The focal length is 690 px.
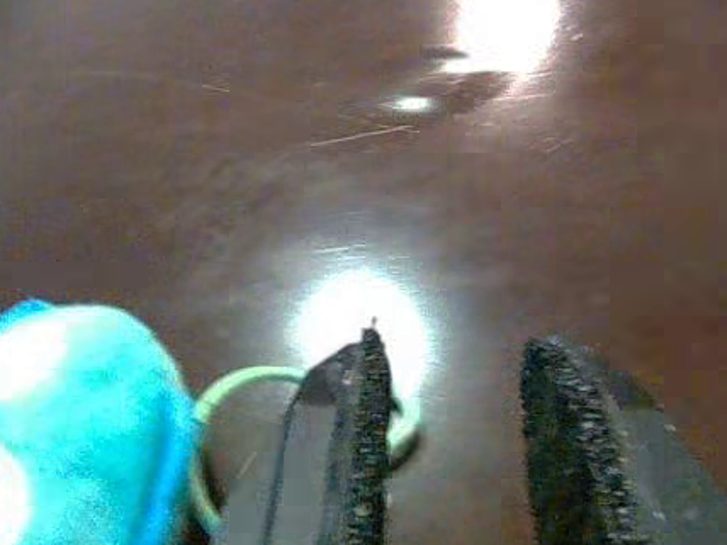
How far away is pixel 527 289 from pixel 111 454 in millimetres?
102

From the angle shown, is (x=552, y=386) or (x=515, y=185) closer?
(x=552, y=386)

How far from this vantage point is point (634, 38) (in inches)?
9.16

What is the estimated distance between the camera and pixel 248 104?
228 millimetres

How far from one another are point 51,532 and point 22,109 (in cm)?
17.2

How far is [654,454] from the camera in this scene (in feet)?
0.25

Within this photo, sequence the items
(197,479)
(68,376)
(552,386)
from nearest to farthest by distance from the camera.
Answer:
(552,386)
(68,376)
(197,479)

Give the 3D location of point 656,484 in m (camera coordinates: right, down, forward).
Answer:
(0.031, 0.023, 0.073)

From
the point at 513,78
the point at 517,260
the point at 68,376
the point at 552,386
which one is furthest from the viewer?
the point at 513,78

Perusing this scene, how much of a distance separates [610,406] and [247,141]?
6.24 inches

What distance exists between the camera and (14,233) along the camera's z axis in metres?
0.20

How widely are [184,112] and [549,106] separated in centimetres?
11.7

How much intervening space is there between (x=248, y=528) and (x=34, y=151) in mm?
186

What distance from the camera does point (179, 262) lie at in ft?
0.61

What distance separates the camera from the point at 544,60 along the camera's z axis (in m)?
0.23

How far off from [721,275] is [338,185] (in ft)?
0.34

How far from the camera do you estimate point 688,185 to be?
188mm

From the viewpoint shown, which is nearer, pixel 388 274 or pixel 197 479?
pixel 197 479

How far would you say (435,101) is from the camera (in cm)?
22.1

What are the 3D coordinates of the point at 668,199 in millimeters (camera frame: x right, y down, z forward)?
(83, -20, 185)

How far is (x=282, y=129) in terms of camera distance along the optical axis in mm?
218

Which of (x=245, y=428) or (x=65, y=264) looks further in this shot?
(x=65, y=264)

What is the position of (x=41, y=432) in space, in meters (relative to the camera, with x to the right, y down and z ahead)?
(-0.052, 0.026, 0.114)
